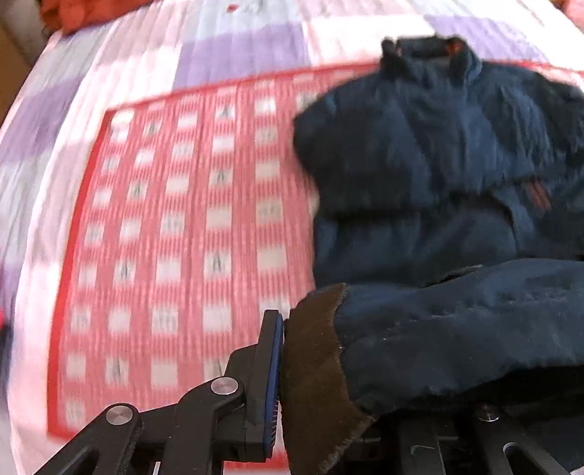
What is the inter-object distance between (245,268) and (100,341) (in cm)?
23.3

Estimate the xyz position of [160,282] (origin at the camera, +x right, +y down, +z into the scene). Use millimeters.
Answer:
(-171, 61, 351)

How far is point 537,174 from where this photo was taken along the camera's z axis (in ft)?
1.05

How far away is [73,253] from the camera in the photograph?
37.0cm

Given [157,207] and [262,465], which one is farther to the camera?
[157,207]

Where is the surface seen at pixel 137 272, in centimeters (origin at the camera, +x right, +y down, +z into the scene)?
(-21.0, 5.0, 35.7)

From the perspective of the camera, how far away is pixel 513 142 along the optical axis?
33.5 centimetres

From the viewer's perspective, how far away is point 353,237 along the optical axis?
0.34 m

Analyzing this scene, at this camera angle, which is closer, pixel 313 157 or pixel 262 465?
pixel 262 465

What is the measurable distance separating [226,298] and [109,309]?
0.567ft

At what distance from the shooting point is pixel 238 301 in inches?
13.45

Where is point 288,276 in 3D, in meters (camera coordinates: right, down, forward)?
(-0.004, 0.046, 0.348)

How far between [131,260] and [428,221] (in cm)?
39.5

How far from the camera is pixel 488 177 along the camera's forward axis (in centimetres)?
32.7

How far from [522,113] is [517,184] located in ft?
0.46

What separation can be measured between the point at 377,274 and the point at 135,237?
1.070 feet

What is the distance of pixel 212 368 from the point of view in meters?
0.31

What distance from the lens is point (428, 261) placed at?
312mm

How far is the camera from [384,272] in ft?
1.04

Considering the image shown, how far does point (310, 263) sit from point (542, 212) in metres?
0.34
